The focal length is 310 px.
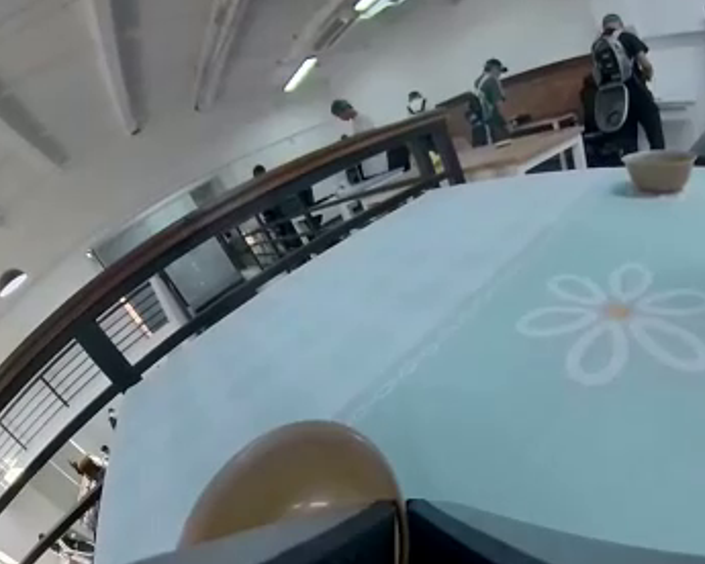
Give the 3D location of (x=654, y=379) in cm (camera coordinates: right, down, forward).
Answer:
(18.1, 4.9, 12.7)

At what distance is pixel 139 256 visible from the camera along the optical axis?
692 millimetres

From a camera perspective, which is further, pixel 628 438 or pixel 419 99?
pixel 419 99

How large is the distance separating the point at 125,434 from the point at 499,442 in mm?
526

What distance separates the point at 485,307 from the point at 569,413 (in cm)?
14.3

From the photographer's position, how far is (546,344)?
0.197 m

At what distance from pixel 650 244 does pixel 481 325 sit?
217mm

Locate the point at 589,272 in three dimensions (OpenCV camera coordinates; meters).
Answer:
(0.224, -0.019, 0.249)

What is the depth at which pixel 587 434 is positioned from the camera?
0.124 meters

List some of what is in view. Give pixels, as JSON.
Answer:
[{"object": "small round brown bowl", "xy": [287, 473]}]

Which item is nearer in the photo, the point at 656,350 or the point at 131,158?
the point at 656,350

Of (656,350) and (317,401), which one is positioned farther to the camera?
(317,401)

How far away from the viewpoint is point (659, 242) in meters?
0.240

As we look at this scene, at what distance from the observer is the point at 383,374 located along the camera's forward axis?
25.4 centimetres

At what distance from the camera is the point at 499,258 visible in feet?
1.157

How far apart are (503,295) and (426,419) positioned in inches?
6.19

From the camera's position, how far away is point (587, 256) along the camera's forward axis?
10.86 inches

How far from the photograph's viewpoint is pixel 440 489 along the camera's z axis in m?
0.138
